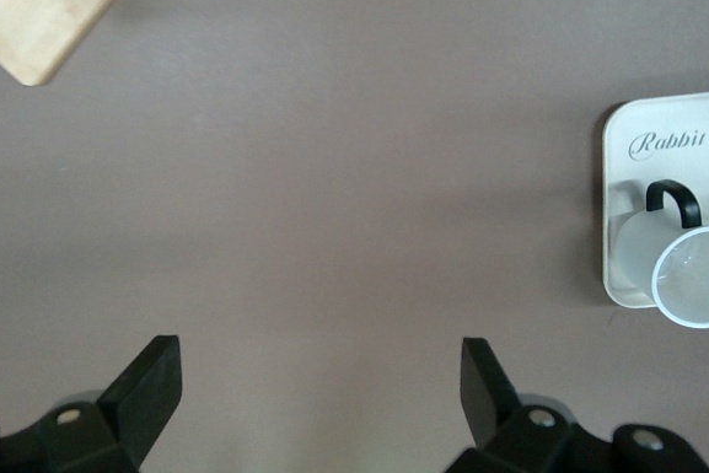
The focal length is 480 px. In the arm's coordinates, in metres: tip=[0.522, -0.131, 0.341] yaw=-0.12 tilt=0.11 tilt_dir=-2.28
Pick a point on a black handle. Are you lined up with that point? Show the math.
Black handle: at (686, 199)
Spot straight below the gripper: (361, 182)
Error right in the image ≈ 0.290 m
Error up in the image ≈ -0.003 m
Image right, in the arm's axes = (cos(yaw), sin(yaw)) = (cos(-0.12), sin(-0.12)) = (0.993, -0.120)
Image up, in the arm's axes = (-sin(yaw), cos(yaw)) = (0.120, 0.993)
Move = error right × image right + error up × image up = 0.290 × (0.993, -0.120) + (-0.003) × (0.120, 0.993) = (0.288, -0.038) m
Goal = tip + move = (0.522, -0.131) + (0.288, -0.038) = (0.810, -0.169) m
Distance to move = √(0.288² + (-0.038)²) = 0.290 m
Lined up (within 0.02 m)? 0.290 ≥ 0.02, so no
